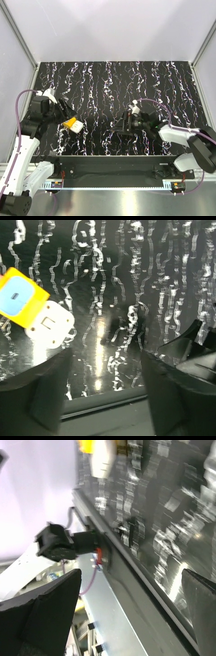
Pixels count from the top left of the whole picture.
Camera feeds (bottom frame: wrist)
### how much do we shift the wrist sideways to center the fingers on the metal base rail located at x=135, y=588
I need it in mm.
8 millimeters to the right

### The metal base rail located at x=135, y=588: still ahead of the fingertips after they advance 200 millimeters in the direction they face? Yes or no?
no

